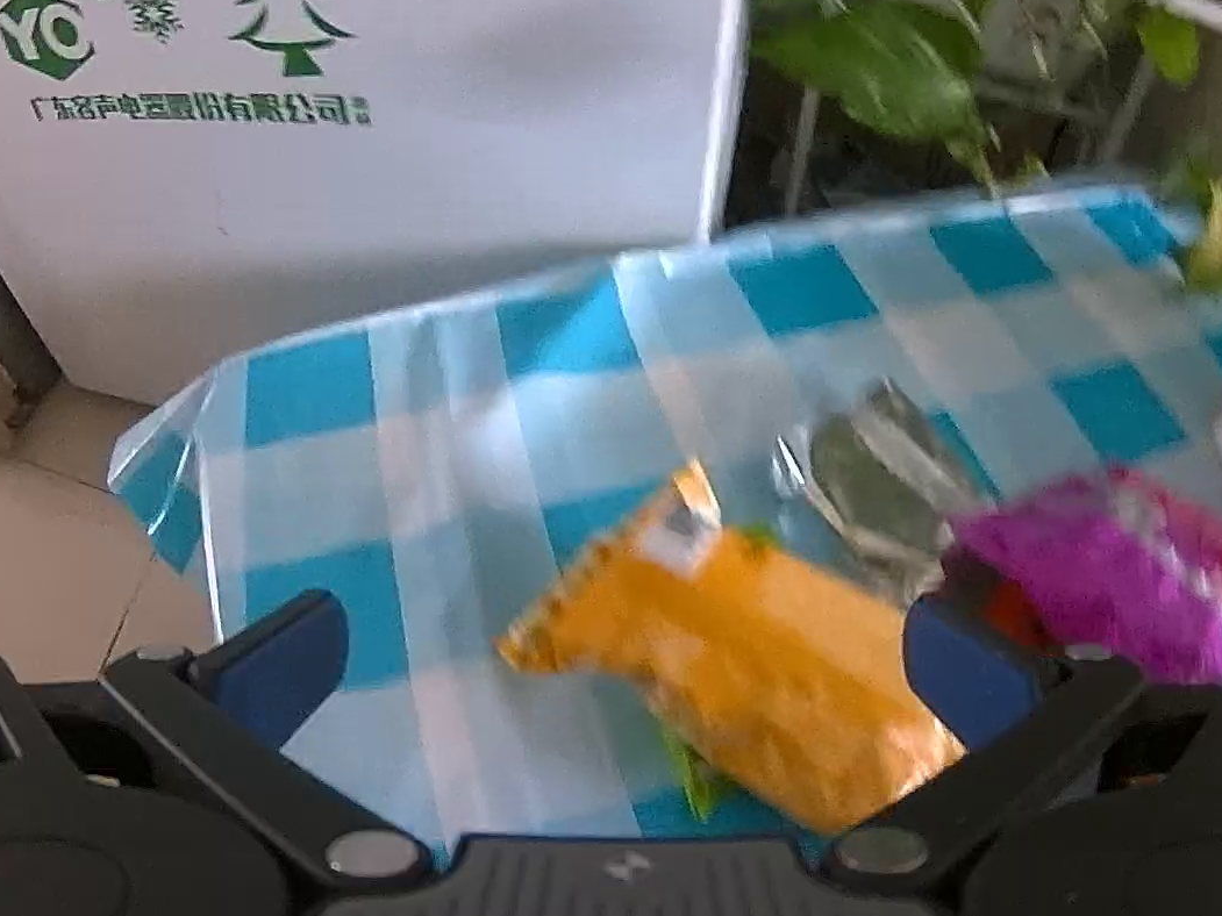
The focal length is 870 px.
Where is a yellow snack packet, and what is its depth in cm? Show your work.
Pixel: (756, 655)
Opposite edges: (694, 747), (822, 570)
Apparent size = sqrt((822 - 694)^2 + (747 - 570)^2) = 218 px
Physical size: about 5.8 cm
Depth = focal length * physical size / apparent size = 870 * 5.8 / 218 = 23.1 cm
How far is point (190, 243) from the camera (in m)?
0.455
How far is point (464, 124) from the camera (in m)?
0.361
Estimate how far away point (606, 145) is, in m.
0.359
